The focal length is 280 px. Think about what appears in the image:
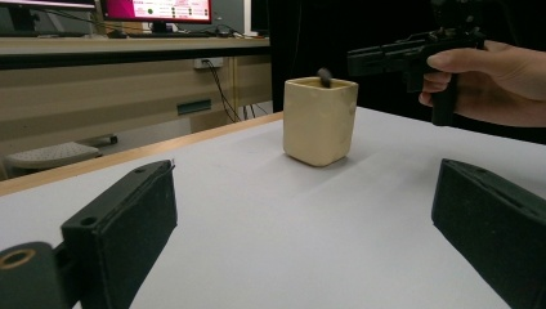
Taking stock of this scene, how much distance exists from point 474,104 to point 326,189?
0.204 m

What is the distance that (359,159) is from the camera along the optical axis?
0.418 metres

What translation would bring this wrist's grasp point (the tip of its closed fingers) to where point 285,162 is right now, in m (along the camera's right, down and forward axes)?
(0.007, 0.005, 0.289)

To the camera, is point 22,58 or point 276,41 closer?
point 22,58

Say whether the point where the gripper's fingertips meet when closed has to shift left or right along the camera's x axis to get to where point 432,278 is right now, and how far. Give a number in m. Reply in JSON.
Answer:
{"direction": "right", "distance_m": 0.114}

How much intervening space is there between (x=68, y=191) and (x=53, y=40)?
1.099 meters

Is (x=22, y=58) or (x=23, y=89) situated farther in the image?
(x=23, y=89)

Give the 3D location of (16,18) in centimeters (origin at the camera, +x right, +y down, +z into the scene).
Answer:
(-123.5, -65.2, 133.6)

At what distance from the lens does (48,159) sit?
5.045ft

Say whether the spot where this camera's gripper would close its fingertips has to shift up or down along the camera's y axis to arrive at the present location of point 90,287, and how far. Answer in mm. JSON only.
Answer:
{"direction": "down", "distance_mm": 21}

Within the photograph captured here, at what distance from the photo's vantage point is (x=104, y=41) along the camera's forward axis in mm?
1194

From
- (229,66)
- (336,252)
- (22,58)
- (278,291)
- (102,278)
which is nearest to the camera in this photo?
(102,278)

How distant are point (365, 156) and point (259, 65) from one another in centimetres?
144.8

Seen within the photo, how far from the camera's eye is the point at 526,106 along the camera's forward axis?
0.984ft

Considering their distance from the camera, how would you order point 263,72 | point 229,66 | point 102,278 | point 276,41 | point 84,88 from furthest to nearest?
point 263,72 > point 229,66 > point 276,41 > point 84,88 > point 102,278

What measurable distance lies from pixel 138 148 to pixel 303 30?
1.067 metres

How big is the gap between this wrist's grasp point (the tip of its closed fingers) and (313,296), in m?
0.130

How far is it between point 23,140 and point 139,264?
4.775 feet

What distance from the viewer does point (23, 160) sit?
4.977ft

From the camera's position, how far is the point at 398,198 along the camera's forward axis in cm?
31.9

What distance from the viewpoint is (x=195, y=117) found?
2095 mm

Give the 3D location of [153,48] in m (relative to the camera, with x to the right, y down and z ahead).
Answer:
(-0.534, -0.475, 1.241)

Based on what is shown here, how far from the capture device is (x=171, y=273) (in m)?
0.217

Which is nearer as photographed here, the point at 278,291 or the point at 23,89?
the point at 278,291

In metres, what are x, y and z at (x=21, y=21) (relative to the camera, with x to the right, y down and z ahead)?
(-1.224, -0.647, 1.351)

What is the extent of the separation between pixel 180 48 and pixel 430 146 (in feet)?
3.398

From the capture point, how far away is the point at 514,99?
305mm
